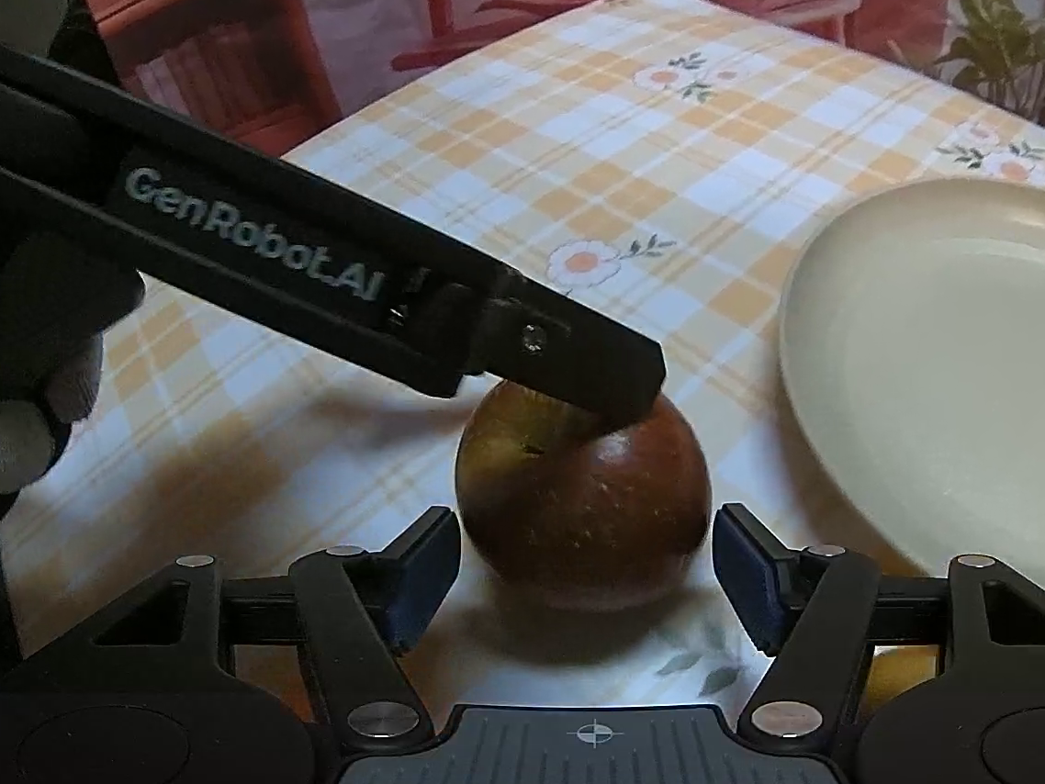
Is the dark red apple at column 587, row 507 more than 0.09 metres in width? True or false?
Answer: false
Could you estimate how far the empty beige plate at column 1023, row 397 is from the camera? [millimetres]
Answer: 203 millimetres
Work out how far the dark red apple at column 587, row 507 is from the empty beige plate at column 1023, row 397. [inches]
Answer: 7 inches
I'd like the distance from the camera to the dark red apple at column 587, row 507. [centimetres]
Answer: 12 centimetres
